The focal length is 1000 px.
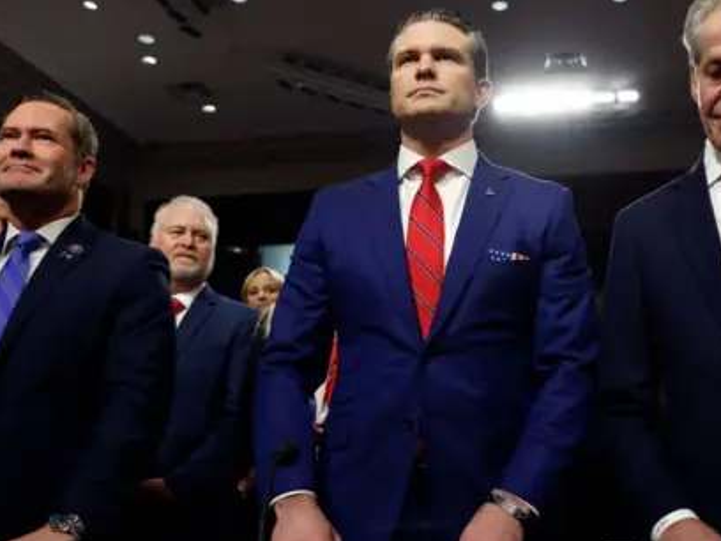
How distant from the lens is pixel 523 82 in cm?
700

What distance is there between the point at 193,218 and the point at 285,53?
12.0 feet

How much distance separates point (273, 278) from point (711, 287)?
293 centimetres

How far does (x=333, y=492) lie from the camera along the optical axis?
1.57 m

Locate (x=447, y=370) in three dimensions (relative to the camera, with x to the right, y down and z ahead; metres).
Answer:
(0.14, 0.15, 1.54)

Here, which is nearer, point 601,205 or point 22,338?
point 22,338

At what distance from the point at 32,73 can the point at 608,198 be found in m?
4.26

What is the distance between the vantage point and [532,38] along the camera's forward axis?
632 cm

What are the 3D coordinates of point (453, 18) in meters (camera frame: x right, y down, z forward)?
(0.17, -0.45, 1.79)

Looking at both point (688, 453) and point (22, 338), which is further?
point (22, 338)

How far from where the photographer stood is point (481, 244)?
5.29 feet

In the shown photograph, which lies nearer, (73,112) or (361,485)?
(361,485)

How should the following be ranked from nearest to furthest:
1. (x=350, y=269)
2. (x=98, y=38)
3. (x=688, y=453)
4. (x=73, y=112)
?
(x=688, y=453), (x=350, y=269), (x=73, y=112), (x=98, y=38)

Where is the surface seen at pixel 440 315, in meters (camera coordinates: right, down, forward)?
(0.13, 0.07, 1.56)

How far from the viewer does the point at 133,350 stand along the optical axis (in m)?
1.83

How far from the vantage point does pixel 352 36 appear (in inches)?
252

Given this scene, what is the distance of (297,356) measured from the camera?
5.41ft

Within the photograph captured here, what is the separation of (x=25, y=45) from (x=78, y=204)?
4.96m

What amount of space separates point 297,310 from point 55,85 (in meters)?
6.00

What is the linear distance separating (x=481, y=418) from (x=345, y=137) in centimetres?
667

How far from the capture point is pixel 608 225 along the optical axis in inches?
299

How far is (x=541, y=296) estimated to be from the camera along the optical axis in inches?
63.3

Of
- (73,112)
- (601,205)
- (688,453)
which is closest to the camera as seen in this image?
(688,453)
